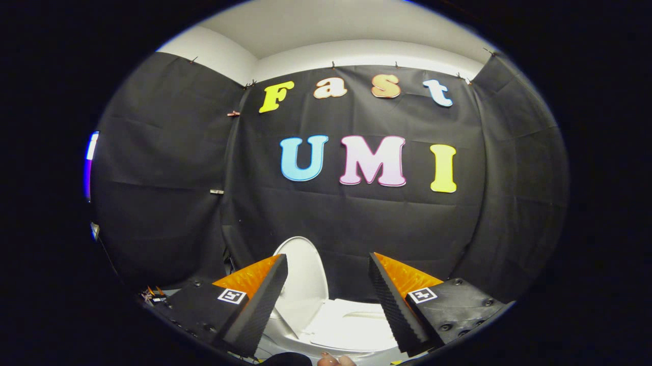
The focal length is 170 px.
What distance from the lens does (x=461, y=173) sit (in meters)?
0.729

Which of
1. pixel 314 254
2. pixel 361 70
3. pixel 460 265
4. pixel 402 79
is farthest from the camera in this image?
pixel 361 70

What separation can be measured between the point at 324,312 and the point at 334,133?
105.2 centimetres

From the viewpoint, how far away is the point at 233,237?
1.046 metres

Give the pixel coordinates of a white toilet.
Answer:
(346, 328)

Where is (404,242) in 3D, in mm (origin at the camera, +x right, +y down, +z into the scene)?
(390, 317, 779)

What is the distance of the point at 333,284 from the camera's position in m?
0.884

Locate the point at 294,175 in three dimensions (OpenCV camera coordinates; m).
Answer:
(-0.211, -0.099, 0.967)

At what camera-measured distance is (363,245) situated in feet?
2.750

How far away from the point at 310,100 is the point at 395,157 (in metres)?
0.741

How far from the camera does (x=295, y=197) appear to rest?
95.6 cm

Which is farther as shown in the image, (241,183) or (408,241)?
(241,183)

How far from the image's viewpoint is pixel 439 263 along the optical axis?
28.64 inches

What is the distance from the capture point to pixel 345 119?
3.084 ft

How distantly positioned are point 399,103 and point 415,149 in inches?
14.97

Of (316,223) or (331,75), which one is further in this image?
(331,75)

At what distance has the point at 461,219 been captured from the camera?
28.10 inches

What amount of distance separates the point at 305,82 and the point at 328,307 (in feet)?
5.479
